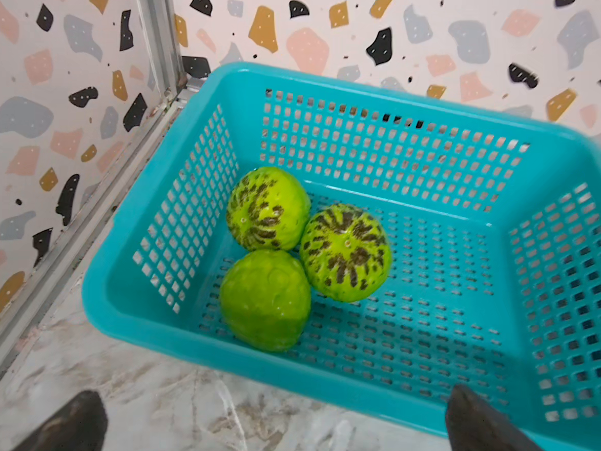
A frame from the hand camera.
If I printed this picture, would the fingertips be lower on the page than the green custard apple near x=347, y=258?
Yes.

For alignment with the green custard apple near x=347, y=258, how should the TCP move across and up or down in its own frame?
Right by 5.4 centimeters; down by 5.9 centimeters.

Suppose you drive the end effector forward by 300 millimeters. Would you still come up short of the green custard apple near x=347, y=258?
No.

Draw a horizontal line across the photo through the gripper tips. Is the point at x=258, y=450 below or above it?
Below.

